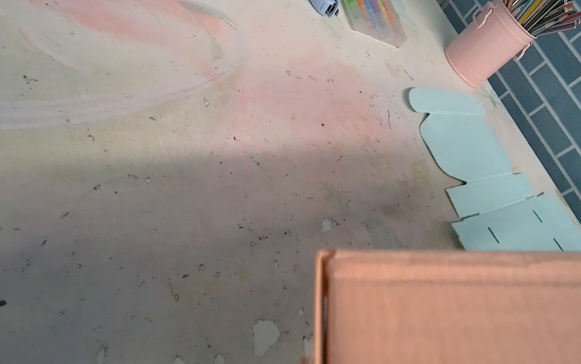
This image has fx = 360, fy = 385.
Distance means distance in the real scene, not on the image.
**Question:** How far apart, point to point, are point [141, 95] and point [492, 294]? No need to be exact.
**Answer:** About 275 mm.

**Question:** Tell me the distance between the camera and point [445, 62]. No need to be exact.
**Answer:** About 620 mm.

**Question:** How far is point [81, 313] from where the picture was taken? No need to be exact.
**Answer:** About 200 mm.

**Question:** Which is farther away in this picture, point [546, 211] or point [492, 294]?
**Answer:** Point [546, 211].

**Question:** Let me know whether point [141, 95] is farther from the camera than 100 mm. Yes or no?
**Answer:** Yes.

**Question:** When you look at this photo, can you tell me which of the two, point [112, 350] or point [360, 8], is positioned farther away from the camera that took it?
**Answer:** Point [360, 8].

